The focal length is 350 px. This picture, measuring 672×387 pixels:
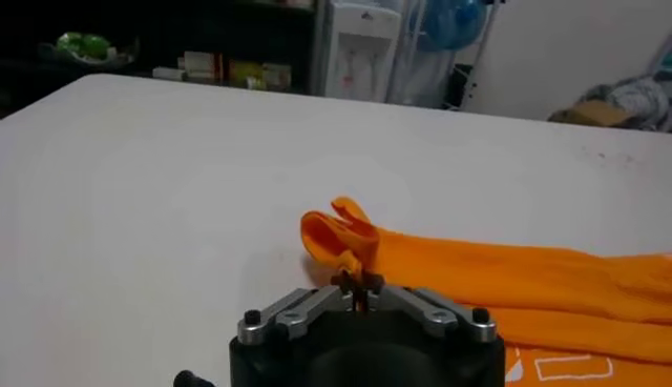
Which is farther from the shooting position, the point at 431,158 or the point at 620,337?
the point at 431,158

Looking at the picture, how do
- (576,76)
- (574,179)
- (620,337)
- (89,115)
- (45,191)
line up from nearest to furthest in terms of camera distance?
(620,337) → (45,191) → (89,115) → (574,179) → (576,76)

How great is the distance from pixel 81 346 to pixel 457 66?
2.03 m

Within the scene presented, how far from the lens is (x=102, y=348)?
0.19 meters

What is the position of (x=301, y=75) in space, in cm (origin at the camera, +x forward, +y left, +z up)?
(181.3, 19.6, 63.7)

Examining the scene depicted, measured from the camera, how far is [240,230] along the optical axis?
0.29 metres

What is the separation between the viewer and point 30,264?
0.23 meters

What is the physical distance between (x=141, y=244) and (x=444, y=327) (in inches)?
8.97

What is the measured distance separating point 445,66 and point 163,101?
1807mm

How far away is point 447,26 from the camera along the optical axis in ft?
4.72

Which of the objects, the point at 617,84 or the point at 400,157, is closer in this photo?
the point at 400,157

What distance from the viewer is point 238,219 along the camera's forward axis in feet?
1.00

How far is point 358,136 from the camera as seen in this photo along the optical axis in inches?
19.61

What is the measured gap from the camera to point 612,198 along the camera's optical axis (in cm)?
44.8

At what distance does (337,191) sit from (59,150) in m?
0.29

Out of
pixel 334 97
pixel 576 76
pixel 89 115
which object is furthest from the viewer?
pixel 576 76

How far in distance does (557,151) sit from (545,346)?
1.361ft

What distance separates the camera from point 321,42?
1.62m

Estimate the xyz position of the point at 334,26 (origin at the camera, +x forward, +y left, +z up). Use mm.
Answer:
(1430, 20, 705)

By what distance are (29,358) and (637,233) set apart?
0.54 meters

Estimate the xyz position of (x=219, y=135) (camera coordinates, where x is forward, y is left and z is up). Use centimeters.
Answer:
(43.8, 15.2, 7.8)

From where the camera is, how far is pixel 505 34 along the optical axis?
1.92 metres
